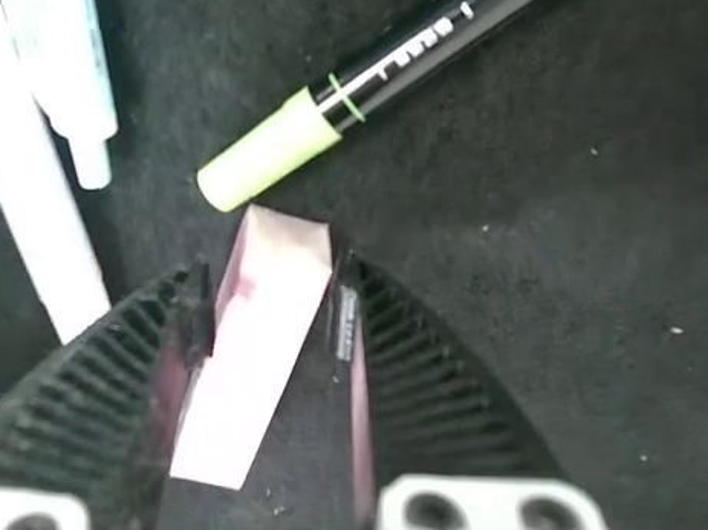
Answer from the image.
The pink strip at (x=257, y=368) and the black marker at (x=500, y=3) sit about 8.1cm from each other.
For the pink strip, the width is 1.7cm.
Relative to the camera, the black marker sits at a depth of 11.1cm.
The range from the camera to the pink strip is 13.7cm.
